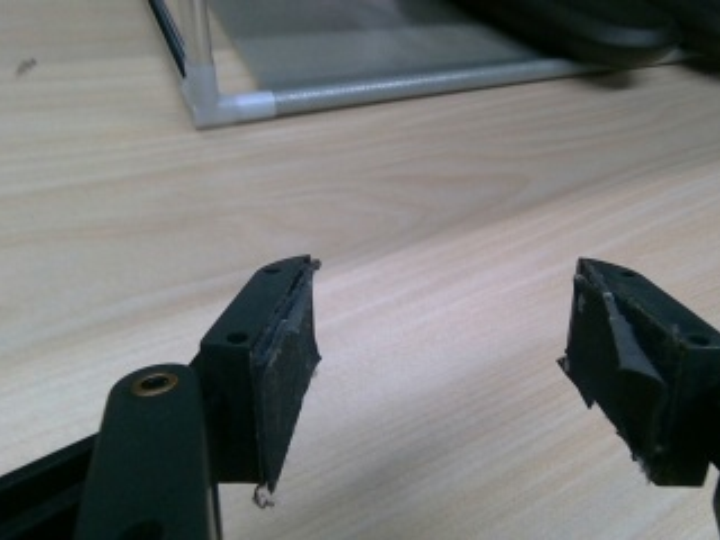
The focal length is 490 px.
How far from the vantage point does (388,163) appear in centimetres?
21.5

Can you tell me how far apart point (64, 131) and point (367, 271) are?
140mm

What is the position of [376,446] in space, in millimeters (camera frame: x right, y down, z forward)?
(5, 48, 132)

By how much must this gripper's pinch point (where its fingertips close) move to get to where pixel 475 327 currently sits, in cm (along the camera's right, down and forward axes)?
(1.9, 1.2, 4.8)

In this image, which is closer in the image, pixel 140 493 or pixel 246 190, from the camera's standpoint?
pixel 140 493

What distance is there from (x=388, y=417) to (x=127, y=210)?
0.393ft

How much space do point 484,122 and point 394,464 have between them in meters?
0.182

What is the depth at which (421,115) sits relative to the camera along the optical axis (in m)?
0.244

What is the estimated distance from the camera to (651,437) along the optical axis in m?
0.070

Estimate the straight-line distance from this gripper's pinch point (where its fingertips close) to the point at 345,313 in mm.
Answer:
54

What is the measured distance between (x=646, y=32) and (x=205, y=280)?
0.903 ft

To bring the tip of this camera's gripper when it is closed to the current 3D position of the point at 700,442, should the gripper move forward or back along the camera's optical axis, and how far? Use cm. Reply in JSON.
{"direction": "back", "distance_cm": 4.4}

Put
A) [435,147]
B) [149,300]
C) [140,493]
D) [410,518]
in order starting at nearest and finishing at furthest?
[140,493]
[410,518]
[149,300]
[435,147]

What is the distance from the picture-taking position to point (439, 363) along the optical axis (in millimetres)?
150

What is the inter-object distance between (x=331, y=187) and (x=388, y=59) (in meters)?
0.112

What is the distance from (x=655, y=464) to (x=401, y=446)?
7.3 centimetres

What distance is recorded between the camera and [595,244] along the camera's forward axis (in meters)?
0.194

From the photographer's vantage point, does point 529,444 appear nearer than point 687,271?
Yes

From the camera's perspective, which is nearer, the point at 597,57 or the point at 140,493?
the point at 140,493

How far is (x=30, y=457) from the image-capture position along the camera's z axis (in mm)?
125

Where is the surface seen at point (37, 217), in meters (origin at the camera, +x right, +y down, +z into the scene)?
(-0.110, -0.018, 0.177)

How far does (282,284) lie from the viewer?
91 millimetres

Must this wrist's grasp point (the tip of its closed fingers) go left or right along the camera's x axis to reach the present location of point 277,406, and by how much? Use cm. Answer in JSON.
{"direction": "left", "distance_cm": 3.2}

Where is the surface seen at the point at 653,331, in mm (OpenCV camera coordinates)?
(46, 10, 73)

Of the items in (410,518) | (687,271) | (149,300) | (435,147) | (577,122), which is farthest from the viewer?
(577,122)

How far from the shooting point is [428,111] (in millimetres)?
248

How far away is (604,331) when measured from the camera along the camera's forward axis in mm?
83
